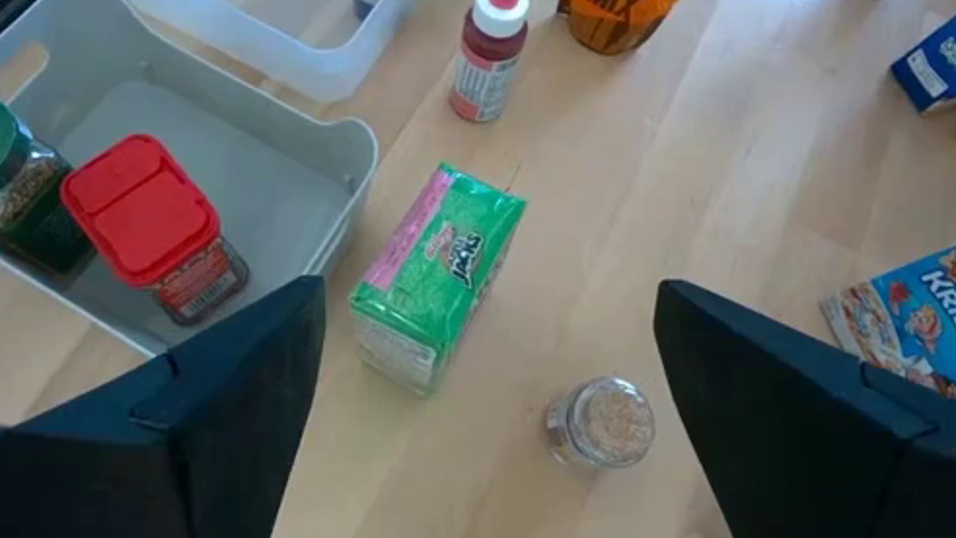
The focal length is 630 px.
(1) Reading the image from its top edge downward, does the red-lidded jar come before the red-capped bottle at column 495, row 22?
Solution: no
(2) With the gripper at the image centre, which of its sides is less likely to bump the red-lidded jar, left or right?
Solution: right
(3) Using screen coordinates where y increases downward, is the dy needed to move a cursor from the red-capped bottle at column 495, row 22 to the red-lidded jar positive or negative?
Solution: positive
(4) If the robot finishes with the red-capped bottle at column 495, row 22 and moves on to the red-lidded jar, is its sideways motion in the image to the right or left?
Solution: left
